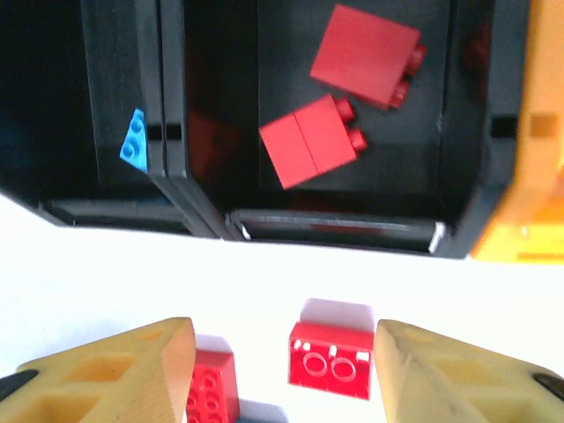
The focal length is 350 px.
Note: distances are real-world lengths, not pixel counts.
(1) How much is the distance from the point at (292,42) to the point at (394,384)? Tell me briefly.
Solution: Roughly 17.0 centimeters.
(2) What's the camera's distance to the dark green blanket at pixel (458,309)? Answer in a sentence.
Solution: No dark green blanket in view, so I can't say.
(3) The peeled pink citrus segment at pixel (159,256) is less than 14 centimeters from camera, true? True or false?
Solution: I'd need a view that shows the peeled pink citrus segment, and this one doesn't.
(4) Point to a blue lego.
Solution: (135,142)
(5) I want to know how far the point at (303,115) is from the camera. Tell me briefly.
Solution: Somewhere near 16.1 centimeters.
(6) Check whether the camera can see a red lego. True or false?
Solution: True.
